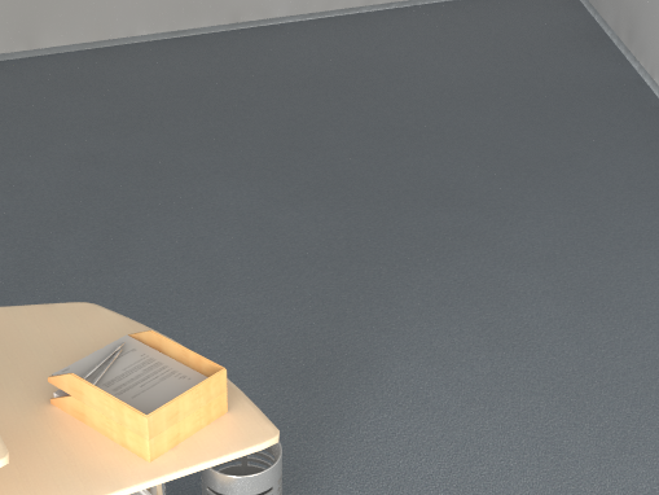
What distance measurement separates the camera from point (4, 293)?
170 inches

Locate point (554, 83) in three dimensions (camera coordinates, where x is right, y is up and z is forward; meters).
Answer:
(1.28, 0.93, 6.48)

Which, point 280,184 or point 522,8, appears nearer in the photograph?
point 280,184

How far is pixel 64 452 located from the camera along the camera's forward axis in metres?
2.36

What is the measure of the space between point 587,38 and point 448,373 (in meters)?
3.94

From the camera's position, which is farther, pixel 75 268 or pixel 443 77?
pixel 443 77

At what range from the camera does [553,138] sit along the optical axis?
5781 millimetres

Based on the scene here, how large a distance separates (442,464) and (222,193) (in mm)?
2022

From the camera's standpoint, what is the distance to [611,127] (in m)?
5.93

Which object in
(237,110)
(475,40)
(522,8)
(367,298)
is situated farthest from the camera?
(522,8)

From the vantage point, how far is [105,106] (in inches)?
234

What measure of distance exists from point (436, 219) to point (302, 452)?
169 cm

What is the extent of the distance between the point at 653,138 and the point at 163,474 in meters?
4.16

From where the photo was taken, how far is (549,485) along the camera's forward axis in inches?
134

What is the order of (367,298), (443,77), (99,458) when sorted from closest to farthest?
(99,458)
(367,298)
(443,77)

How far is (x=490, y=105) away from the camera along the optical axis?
20.2ft

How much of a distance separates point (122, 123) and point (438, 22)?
2.52 metres

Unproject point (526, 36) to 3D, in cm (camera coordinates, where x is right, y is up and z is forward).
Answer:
(124, 133, 720)

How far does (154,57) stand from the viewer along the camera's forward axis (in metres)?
6.63

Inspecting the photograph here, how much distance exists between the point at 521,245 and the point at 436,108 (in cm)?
154

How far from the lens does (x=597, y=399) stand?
380 cm

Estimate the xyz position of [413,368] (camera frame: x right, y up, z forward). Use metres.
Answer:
(0.29, -0.42, 3.94)

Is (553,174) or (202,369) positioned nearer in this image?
(202,369)
